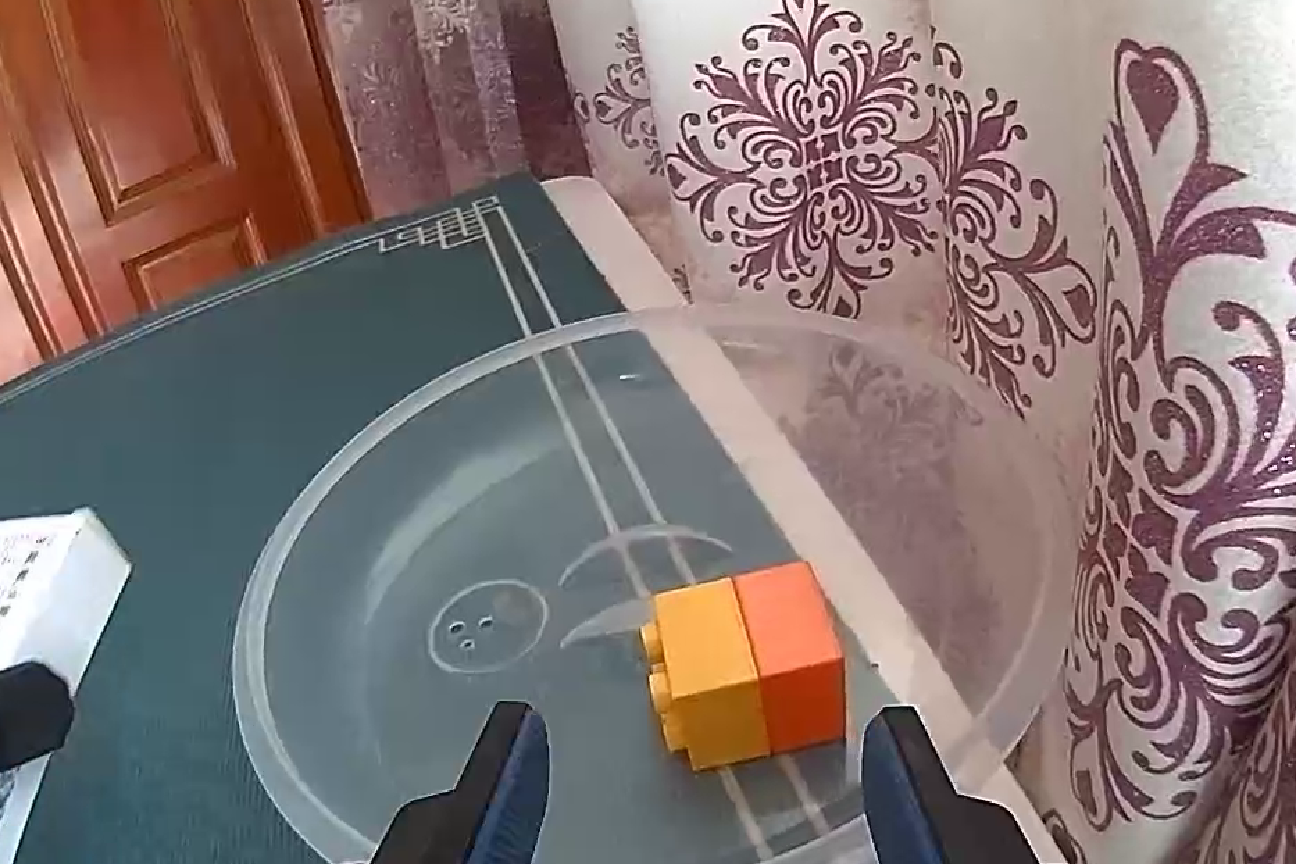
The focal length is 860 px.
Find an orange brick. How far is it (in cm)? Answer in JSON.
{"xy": [785, 610], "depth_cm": 19.2}
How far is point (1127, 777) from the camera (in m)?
0.144
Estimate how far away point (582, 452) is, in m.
0.305
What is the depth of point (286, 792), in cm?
16.8
